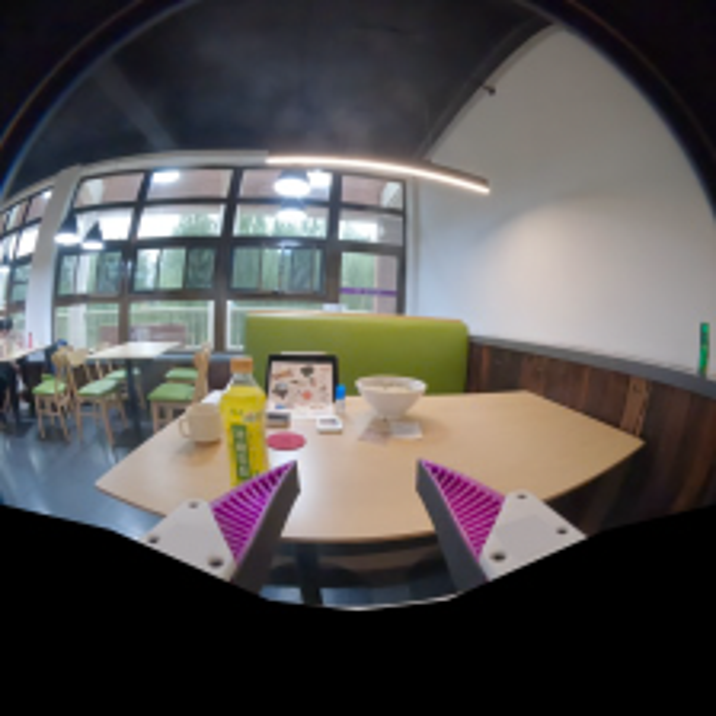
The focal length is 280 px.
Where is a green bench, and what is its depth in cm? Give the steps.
Pixel: (401, 340)
Edges: (358, 314), (358, 375)
Size in the image = 375 - 314 = 61 px
Actual size ≈ 34.4 cm
Depth = focal length * actual size / size in the image = 280 * 34.4 / 61 = 157.9 cm
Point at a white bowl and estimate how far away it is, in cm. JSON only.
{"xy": [391, 401], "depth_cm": 73.6}
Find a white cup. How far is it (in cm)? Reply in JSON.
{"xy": [206, 417], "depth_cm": 52.5}
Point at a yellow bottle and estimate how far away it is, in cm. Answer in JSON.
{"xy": [244, 429], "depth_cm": 36.3}
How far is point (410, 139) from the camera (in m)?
2.618
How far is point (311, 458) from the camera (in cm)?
55.2
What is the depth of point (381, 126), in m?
2.436
